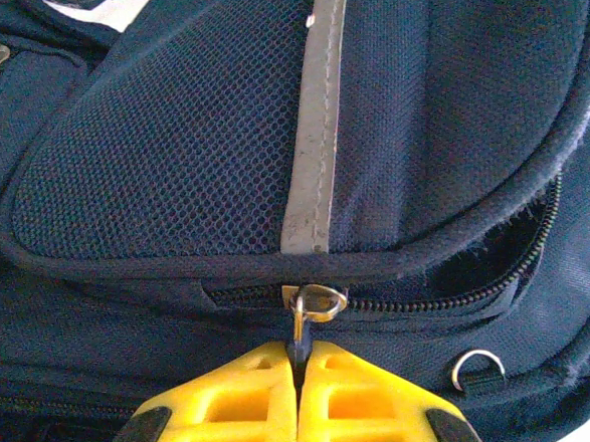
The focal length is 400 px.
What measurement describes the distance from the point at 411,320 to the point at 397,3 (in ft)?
0.267

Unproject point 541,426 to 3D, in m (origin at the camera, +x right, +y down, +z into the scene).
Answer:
(0.081, 0.068, 0.131)

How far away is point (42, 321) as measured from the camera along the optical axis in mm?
109

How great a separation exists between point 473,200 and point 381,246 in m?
0.019

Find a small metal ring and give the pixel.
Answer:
[477, 369]

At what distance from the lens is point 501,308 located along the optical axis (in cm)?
10.8

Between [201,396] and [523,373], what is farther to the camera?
[523,373]

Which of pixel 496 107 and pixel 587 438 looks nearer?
pixel 496 107

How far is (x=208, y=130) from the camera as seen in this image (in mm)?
94

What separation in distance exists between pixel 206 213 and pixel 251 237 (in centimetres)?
1.2

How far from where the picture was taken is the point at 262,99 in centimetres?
9.5

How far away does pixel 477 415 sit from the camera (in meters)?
0.125

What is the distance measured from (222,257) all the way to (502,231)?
7.2 cm

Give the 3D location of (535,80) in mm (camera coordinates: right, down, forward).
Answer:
(49, -28, 81)

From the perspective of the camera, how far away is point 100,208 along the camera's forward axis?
0.304 feet

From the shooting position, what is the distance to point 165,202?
0.089 meters

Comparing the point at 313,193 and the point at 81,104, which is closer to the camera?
the point at 313,193

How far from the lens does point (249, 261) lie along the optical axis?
79 mm
